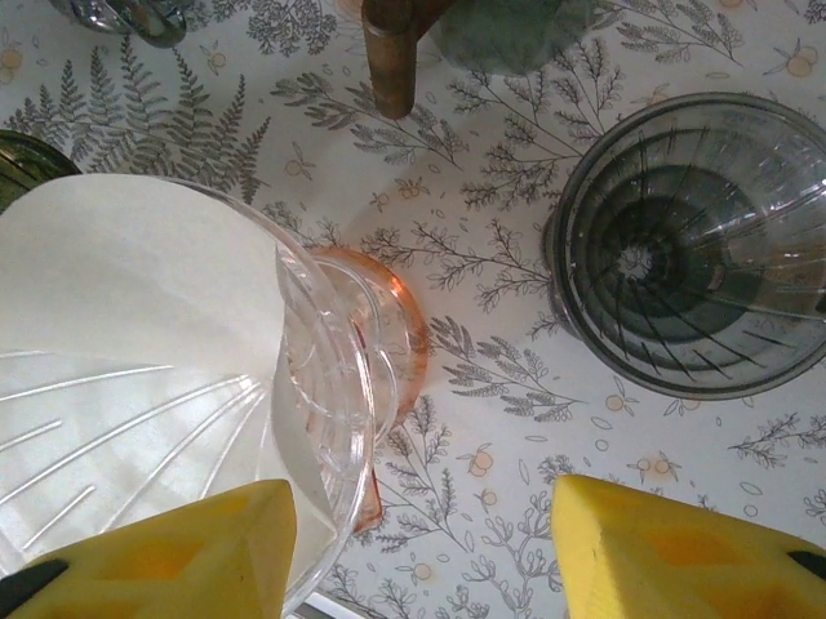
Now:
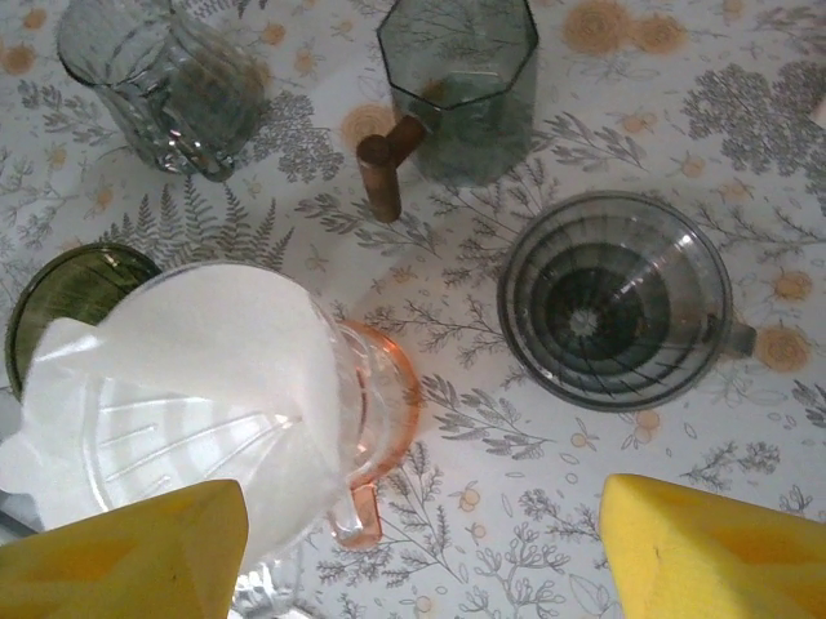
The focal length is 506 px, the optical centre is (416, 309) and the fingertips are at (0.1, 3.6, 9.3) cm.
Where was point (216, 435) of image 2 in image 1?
[160, 418]
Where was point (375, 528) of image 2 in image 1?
[374, 494]
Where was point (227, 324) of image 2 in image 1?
[171, 265]
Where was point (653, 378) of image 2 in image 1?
[739, 352]
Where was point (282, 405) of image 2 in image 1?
[249, 370]
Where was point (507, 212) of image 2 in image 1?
[551, 112]
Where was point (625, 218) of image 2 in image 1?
[731, 133]
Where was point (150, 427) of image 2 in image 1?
[59, 420]
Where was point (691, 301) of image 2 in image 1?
[802, 252]
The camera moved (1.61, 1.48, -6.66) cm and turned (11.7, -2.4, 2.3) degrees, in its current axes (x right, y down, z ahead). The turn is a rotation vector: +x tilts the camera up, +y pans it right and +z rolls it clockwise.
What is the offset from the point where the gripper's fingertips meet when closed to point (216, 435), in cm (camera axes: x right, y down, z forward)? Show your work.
In image 1: (160, 418)
Lens distortion: small
With the camera's turn undone = (160, 418) rotated by (-11.7, 2.4, -2.3) degrees = (176, 540)
Disparity in y = 540 - 435 = 105 px
Pixels from centre = 540 - 309 = 231 px
Depth = (focal length * move down - pixels from centre * move ahead) / disparity = (506 * 1.48 - 231 * (-6.66)) / 105 = (748.88 - (-1538.46)) / 105 = 2287.34 / 105 = 21.8 cm
Right of the camera = (x - centre x) * depth / focal length = (216 - 416) * 21.8 / 506 = -8.6 cm
Down from the camera = (y - centre y) * depth / focal length = (435 - 309) * 21.8 / 506 = 5.4 cm
Offset = (right, down, depth) - fingertips = (-8.6, 5.4, 21.8) - (0.1, 3.6, 9.3) = (-8.7, 1.8, 12.5) cm
If I closed now, would that point be between the fingertips? no
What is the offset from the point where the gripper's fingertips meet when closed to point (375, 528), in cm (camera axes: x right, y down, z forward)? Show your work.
In image 1: (374, 494)
Lens distortion: small
With the camera's turn undone = (374, 494) rotated by (-11.7, 2.4, -2.3) degrees = (403, 623)
Disparity in y = 623 - 528 = 95 px
Pixels from centre = 623 - 309 = 314 px
Depth = (focal length * move down - pixels from centre * move ahead) / disparity = (506 * 1.48 - 314 * (-6.66)) / 95 = (748.88 - (-2091.24)) / 95 = 2840.12 / 95 = 29.9 cm
Right of the camera ≈ -2.5 cm
Down from the camera ≈ 13.1 cm
Offset = (right, down, depth) - fingertips = (-2.5, 13.1, 29.9) - (0.1, 3.6, 9.3) = (-2.6, 9.5, 20.6) cm
If I closed now, would that point be between the fingertips? no
